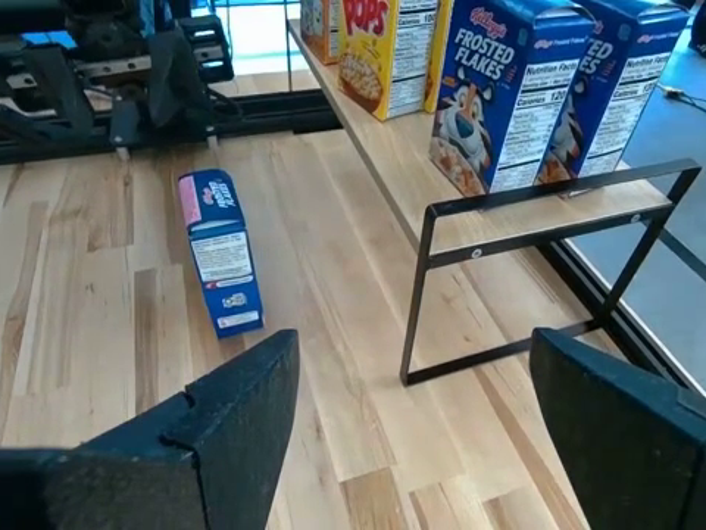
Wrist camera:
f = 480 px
Sliding the blue cereal box at (639, 24) straight sideways out of the frame, which way is the shorter trip, left or right?
right

Sharing only one half of the picture, right or left, which half would mostly show the black frame bar at (612, 318)?
right

